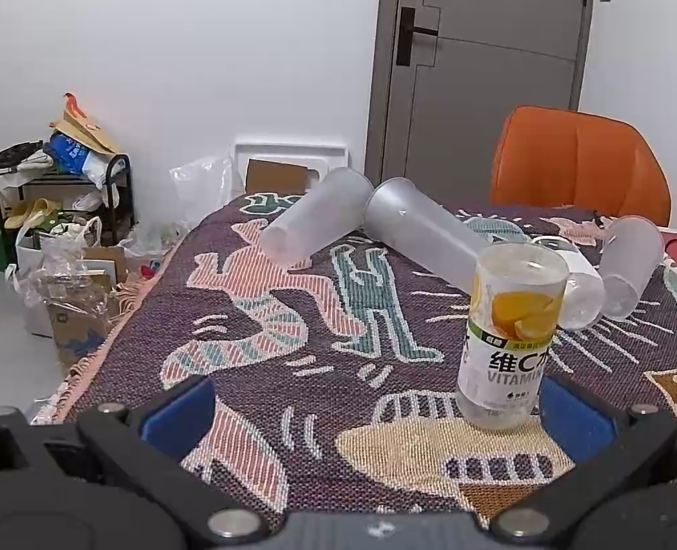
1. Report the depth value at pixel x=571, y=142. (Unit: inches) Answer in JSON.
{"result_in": 39.1}
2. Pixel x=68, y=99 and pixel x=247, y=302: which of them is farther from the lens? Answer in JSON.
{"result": "pixel x=68, y=99"}
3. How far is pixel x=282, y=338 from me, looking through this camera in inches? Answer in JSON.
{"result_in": 16.3}
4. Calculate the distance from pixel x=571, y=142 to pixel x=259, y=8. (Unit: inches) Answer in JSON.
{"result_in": 49.1}
